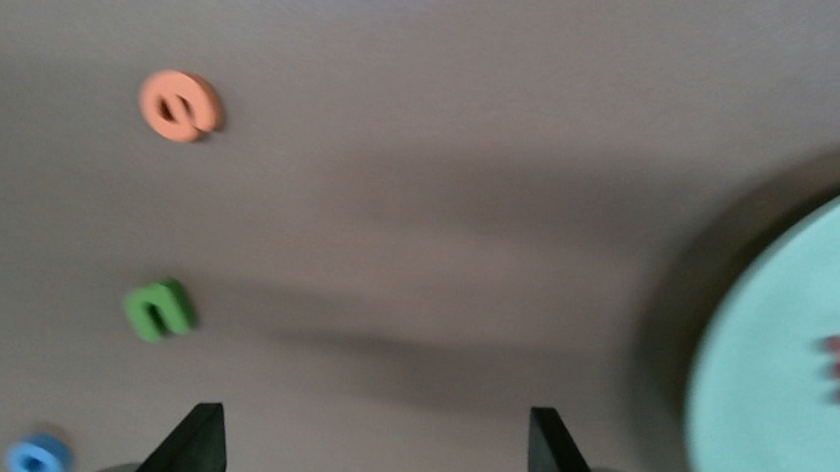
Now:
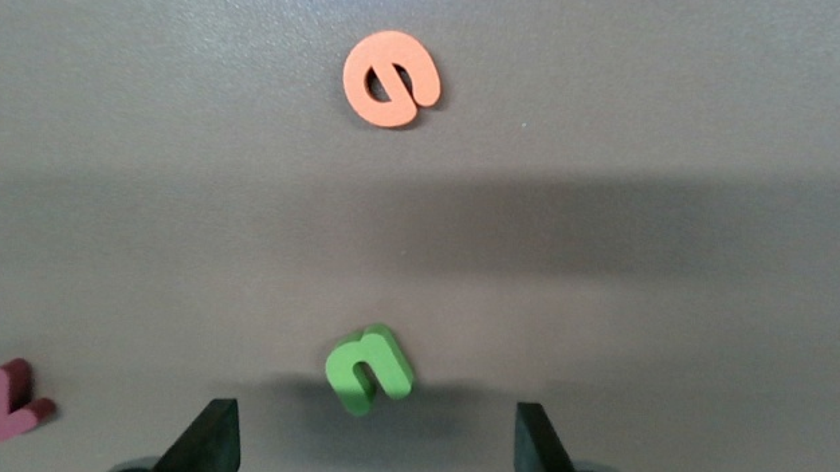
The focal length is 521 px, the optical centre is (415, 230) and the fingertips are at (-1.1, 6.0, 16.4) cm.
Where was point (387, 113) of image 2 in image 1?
[174, 130]
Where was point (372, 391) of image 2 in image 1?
[160, 325]
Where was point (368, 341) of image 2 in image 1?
[158, 290]
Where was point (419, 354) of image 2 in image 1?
[200, 304]
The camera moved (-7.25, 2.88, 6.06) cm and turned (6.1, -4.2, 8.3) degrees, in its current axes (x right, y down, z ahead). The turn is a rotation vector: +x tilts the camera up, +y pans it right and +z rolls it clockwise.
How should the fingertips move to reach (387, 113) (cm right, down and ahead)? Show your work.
In image 1: (174, 130)
Lens distortion: small
With the camera's turn undone = (174, 130) rotated by (-6.1, 4.2, -8.3) degrees = (214, 220)
Disparity in x = 214 - 387 = -173 px
Pixels from centre = 214 - 415 = -201 px
Depth = (focal length * move right - pixels from centre * move ahead) / disparity = (521 * (-7.25) - (-201) * 6.06) / (-173) = (-3777.25 - (-1218.06)) / (-173) = -2559.19 / (-173) = 14.8 cm
Right of the camera = (x - centre x) * depth / focal length = (387 - 415) * 14.8 / 521 = -0.8 cm
Down from the camera = (y - centre y) * depth / focal length = (113 - 230) * 14.8 / 521 = -3.3 cm
Offset = (right, down, depth) - fingertips = (-0.8, -3.3, 14.8) - (-1.1, 6.0, 16.4) = (0.3, -9.3, -1.6) cm
Is that point where the fingertips would close? no
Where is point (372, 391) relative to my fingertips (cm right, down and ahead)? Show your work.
In image 1: (160, 325)
Lens distortion: small
With the camera's turn undone = (160, 325) rotated by (-6.1, 4.2, -8.3) degrees = (219, 413)
Disparity in x = 219 - 372 = -153 px
Pixels from centre = 219 - 415 = -196 px
Depth = (focal length * move right - pixels from centre * move ahead) / disparity = (521 * (-7.25) - (-196) * 6.06) / (-153) = (-3777.25 - (-1187.76)) / (-153) = -2589.49 / (-153) = 16.9 cm
Right of the camera = (x - centre x) * depth / focal length = (372 - 415) * 16.9 / 521 = -1.4 cm
Down from the camera = (y - centre y) * depth / focal length = (391 - 230) * 16.9 / 521 = 5.2 cm
Offset = (right, down, depth) - fingertips = (-1.4, 5.2, 16.9) - (-1.1, 6.0, 16.4) = (-0.3, -0.8, 0.5) cm
Is that point where the fingertips would close? maybe
